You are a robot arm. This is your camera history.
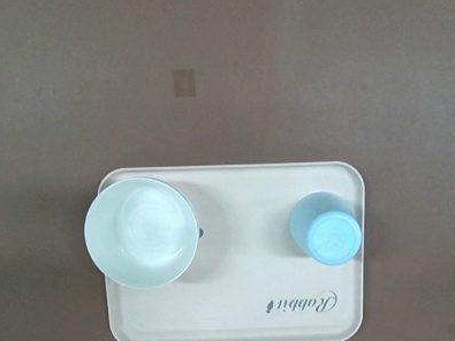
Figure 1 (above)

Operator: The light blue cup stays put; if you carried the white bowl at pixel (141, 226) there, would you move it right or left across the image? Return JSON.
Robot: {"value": "right"}
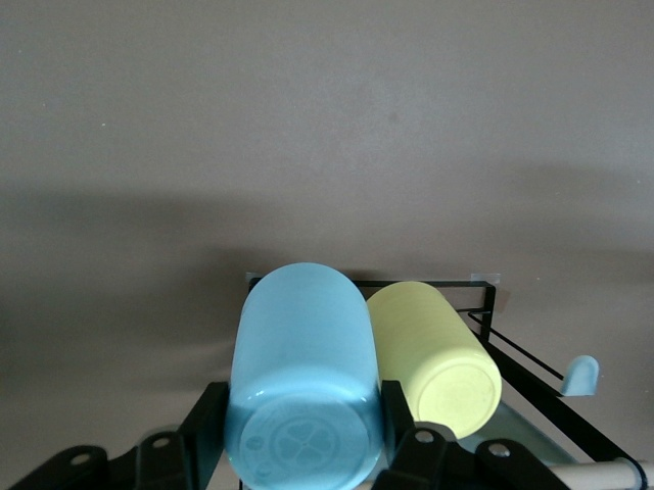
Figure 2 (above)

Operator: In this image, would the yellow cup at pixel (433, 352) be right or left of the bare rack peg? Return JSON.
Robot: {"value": "left"}
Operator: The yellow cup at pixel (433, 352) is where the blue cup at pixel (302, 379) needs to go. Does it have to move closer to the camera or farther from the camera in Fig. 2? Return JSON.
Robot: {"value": "farther"}
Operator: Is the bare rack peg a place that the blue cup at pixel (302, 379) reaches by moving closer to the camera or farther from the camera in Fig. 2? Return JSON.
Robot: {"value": "farther"}
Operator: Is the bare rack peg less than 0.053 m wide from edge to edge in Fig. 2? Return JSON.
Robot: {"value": true}
